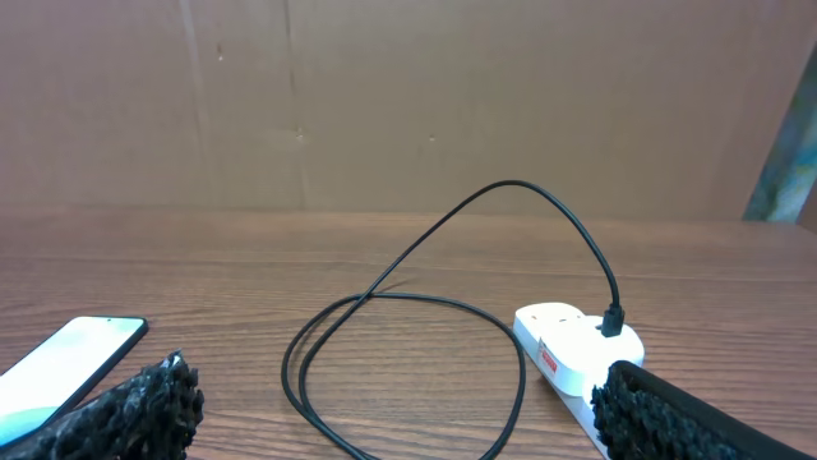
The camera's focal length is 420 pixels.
Projected onto the approach axis, the distance from the fingertips to the phone at <49, 381> comes to 0.167 m.
In this camera frame, the fingers aim at the phone at <49, 381> once they move down.
Lining my fingers up with the phone at <49, 381> takes a sideways move of 0.278 m left.
